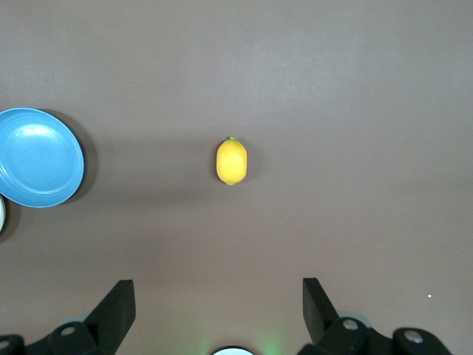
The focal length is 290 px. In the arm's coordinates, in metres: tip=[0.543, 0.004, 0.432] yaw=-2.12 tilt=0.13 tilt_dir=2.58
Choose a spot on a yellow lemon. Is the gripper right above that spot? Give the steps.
Yellow lemon: pixel (232, 151)
Spot straight below the gripper: (230, 162)
Gap right in the image ≈ 0.004 m
Gap up in the image ≈ 0.019 m
Image right, in the arm's axes = (cos(yaw), sin(yaw)) = (cos(-2.12), sin(-2.12)) = (-0.522, -0.853)
Image up, in the arm's axes = (-sin(yaw), cos(yaw)) = (0.853, -0.522)
Move = gap right * image right + gap up * image up = 0.004 * (-0.522, -0.853) + 0.019 * (0.853, -0.522) = (0.014, -0.013) m
New position = tip + move = (0.543, 0.004) + (0.014, -0.013) = (0.557, -0.009) m
Distance to move = sqrt(0.014^2 + (-0.013)^2) = 0.019 m
Lined up (within 0.02 m)? 0.019 < 0.02, so yes
